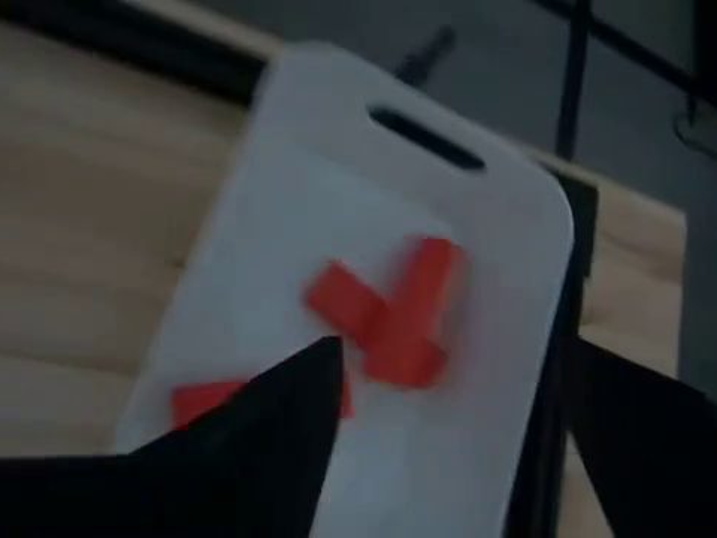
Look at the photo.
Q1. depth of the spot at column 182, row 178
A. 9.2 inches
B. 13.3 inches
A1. A.

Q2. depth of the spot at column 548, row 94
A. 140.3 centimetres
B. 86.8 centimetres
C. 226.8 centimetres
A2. A.

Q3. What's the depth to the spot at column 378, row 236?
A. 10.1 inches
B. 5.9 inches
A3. A.

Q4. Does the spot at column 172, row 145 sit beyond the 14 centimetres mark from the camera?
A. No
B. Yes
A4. B.

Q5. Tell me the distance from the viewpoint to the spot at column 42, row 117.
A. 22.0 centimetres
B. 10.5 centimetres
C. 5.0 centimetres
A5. A.

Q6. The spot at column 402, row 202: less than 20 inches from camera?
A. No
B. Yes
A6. B.

